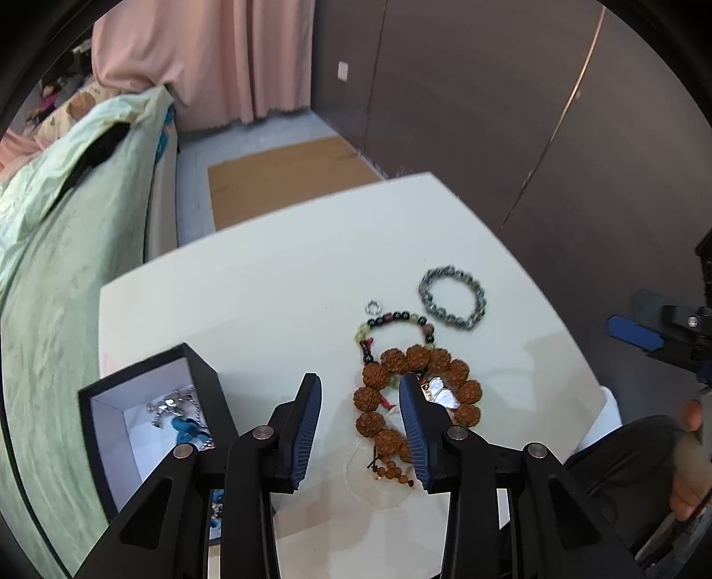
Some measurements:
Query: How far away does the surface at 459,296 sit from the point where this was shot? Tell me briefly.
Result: Along the camera's viewing axis, the surface at 459,296 is 24.0 centimetres out.
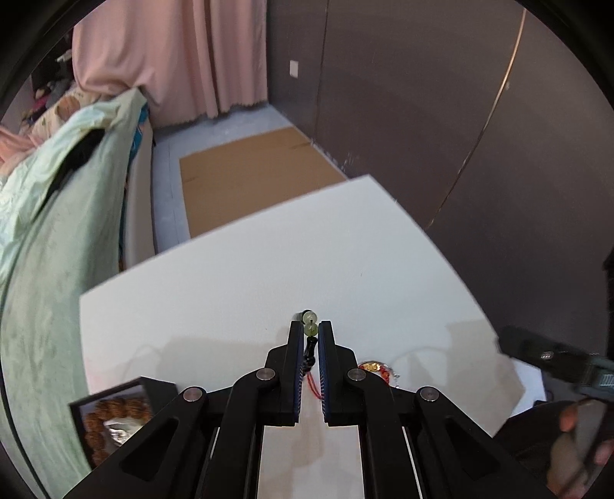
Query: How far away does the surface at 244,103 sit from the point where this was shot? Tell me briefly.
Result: Along the camera's viewing axis, the surface at 244,103 is 124.2 centimetres out.
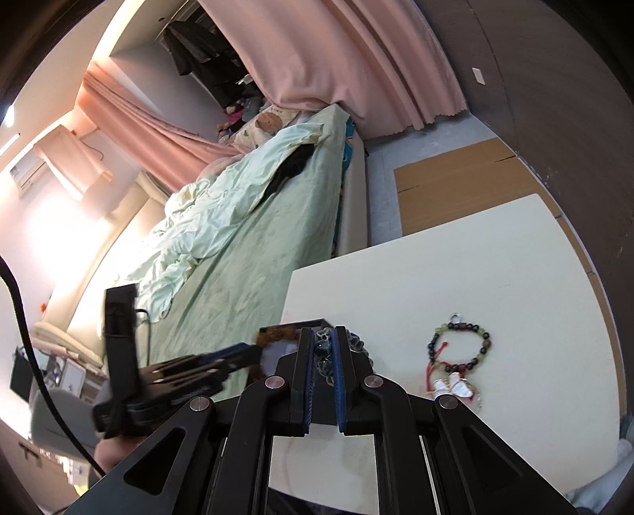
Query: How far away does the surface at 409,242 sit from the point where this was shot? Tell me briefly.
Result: Along the camera's viewing axis, the surface at 409,242 is 33.3 centimetres out.
